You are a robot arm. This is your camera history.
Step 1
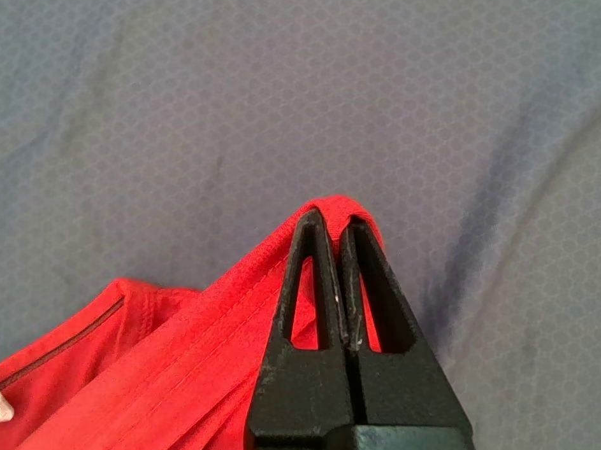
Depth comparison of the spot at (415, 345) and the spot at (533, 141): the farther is the spot at (533, 141).
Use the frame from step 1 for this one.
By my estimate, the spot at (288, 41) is 9.0 inches from the camera.
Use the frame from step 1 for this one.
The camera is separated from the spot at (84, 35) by 9.0 inches.
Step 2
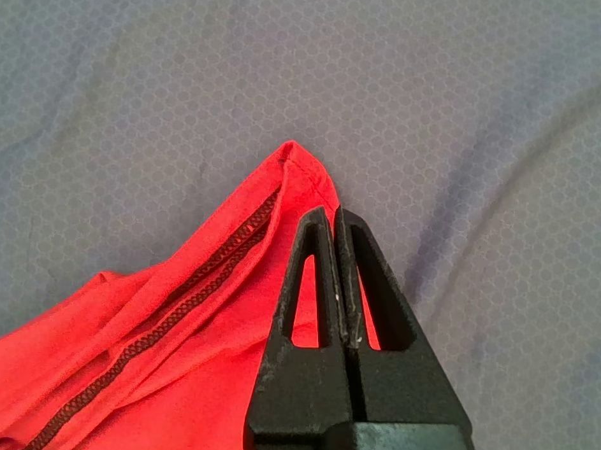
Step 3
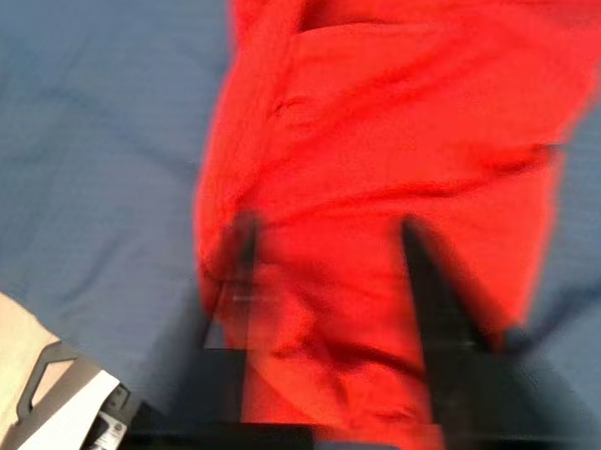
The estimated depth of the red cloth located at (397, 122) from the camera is 6.9 inches.
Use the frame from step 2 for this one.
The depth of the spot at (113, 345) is 7.7 inches.
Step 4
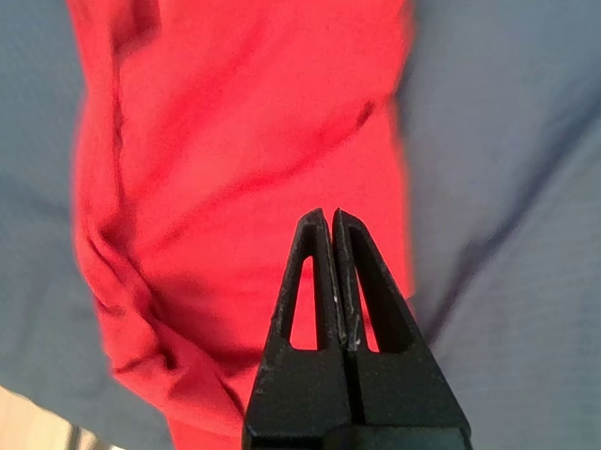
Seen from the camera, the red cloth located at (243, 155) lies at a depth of 7.5 inches.
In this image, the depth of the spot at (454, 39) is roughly 8.2 inches.
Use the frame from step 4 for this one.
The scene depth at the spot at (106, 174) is 7.8 inches.
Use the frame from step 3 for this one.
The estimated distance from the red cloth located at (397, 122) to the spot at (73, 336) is 9.3 inches.
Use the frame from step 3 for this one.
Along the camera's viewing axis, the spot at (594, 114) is 8.5 inches out.
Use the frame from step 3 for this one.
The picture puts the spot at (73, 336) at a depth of 10.3 inches.
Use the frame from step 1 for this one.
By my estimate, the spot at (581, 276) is 8.2 inches from the camera.
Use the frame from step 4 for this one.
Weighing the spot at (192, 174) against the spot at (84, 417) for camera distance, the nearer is the spot at (192, 174).
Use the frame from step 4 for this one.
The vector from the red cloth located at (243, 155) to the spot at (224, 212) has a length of 1.1 inches.
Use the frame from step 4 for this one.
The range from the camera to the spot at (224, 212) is 7.8 inches.
